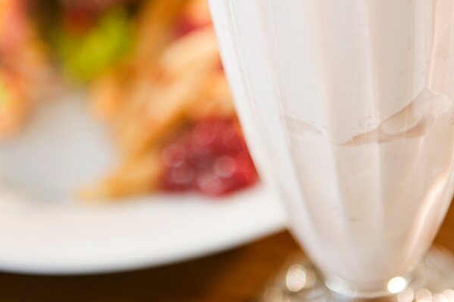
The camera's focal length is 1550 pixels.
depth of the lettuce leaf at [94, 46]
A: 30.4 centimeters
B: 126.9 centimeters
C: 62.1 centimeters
C: 62.1 centimeters
